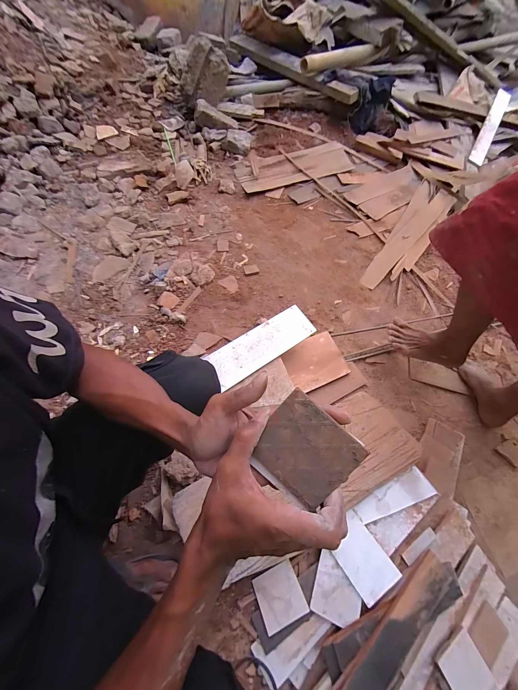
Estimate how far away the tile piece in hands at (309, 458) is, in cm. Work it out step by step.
Opposite edges: (269, 416), (345, 482)
Actual span ≈ 9.8 cm
Apparent span = √((345 - 269)² + (482 - 416)²) = 101 px
Focal length ≈ 270 px
Distance from the camera = focal length × actual span / apparent span = 270 × 9.8 / 101 = 26.2 cm
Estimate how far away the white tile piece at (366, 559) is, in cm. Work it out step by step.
Opposite edges: (346, 513), (398, 581)
Actual span ≈ 17.7 cm
Apparent span = √((398 - 346)² + (581 - 513)²) = 86 px
Distance from the camera = focal length × actual span / apparent span = 270 × 17.7 / 86 = 55.6 cm
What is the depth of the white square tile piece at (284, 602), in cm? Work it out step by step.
Opposite edges: (267, 570), (289, 625)
Actual span ≈ 12.2 cm
Apparent span = √((289 - 267)² + (625 - 570)²) = 59 px
Distance from the camera = focal length × actual span / apparent span = 270 × 12.2 / 59 = 55.8 cm
